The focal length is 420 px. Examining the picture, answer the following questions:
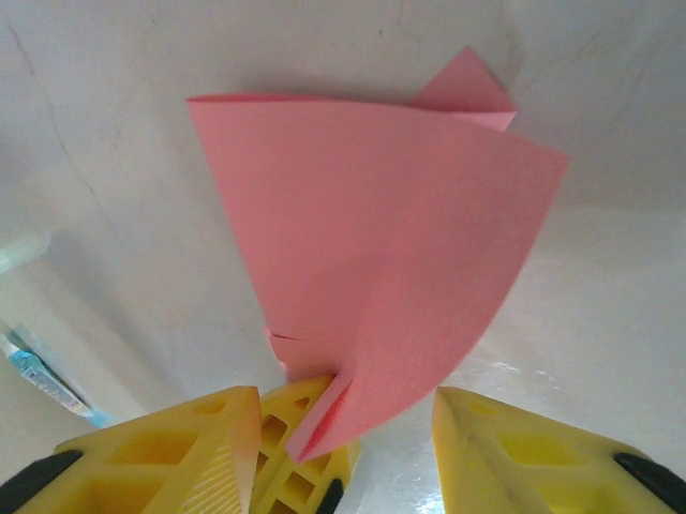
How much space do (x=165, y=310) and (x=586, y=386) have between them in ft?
0.672

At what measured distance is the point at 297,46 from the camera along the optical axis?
10.0cm

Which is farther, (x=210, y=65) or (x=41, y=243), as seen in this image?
(x=41, y=243)

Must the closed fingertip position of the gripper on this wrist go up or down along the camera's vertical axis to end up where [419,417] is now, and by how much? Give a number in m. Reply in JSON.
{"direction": "down", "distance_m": 0.030}

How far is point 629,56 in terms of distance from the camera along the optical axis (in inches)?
2.76

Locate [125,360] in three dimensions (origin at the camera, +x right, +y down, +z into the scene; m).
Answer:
(-0.174, 0.084, 0.339)

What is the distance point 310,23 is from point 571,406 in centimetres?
12.5

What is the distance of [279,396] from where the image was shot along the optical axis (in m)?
0.163

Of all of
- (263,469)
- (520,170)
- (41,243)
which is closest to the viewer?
(520,170)

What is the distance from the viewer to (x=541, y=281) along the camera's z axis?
0.103 m

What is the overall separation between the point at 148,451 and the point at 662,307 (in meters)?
0.108

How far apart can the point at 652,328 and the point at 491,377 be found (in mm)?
49

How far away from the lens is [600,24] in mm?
70

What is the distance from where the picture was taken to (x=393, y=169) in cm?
9.7

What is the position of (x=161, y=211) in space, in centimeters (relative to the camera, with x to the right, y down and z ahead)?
(-7.5, -1.9, 17.6)

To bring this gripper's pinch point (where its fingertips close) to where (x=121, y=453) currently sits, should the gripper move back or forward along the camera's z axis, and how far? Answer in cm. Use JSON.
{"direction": "back", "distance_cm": 2.9}

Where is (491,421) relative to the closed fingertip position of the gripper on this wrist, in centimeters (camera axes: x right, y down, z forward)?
(2.5, -0.4, -2.0)

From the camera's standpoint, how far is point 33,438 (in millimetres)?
621

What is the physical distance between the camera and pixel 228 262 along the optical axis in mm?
172

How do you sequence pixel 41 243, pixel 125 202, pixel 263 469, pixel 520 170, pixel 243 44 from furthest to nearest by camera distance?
1. pixel 41 243
2. pixel 125 202
3. pixel 263 469
4. pixel 243 44
5. pixel 520 170

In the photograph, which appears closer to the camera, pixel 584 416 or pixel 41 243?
pixel 584 416

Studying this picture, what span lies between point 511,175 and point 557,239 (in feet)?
0.069

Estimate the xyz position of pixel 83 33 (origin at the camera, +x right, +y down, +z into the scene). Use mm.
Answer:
(-84, -73, 136)

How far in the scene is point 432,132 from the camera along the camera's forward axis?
0.089 meters

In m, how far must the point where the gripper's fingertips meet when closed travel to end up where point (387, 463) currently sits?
0.132

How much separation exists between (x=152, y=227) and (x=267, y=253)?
3.18 inches
